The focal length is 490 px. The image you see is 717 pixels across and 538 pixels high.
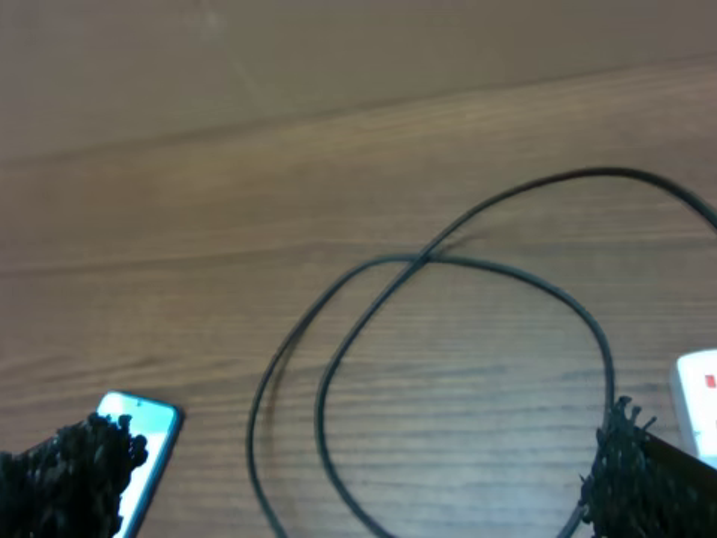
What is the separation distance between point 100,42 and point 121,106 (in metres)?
0.078

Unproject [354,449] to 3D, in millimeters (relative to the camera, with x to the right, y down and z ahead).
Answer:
(-2, 112, 302)

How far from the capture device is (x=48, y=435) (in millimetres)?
380

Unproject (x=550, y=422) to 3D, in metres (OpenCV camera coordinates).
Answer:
(0.111, 0.088, 0.277)

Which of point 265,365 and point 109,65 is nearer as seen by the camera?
point 265,365

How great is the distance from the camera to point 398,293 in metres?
0.351

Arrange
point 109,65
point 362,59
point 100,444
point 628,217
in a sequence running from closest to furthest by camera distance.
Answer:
point 100,444, point 628,217, point 362,59, point 109,65

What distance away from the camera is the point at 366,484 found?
0.289 meters

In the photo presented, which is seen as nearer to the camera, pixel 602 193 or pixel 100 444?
pixel 100 444

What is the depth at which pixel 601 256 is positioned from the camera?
319mm

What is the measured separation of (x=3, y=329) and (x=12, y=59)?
0.268 m

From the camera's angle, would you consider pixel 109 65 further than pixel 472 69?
Yes

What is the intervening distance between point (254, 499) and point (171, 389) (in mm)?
113

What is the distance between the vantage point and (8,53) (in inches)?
18.90

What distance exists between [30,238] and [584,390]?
1.827 ft

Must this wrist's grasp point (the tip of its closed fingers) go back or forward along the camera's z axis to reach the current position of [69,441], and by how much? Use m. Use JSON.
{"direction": "back", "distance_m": 0.017}

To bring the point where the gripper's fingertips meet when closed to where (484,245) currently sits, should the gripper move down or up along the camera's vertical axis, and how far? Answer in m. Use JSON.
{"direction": "up", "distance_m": 0.051}

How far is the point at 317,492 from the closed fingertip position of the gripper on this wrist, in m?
0.227

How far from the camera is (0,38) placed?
46.5 cm

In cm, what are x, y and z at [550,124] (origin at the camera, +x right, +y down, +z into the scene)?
(15.7, -11.7, 39.0)

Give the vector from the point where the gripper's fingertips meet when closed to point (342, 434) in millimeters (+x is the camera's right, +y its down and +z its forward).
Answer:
(-11, 71, 215)

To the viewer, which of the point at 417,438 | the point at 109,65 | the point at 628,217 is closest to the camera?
the point at 417,438

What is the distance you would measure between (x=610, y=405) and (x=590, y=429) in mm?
18

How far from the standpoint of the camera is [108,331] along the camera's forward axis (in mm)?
419

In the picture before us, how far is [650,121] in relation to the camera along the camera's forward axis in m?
0.362

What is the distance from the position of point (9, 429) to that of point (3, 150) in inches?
15.40

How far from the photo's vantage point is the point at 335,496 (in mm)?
291
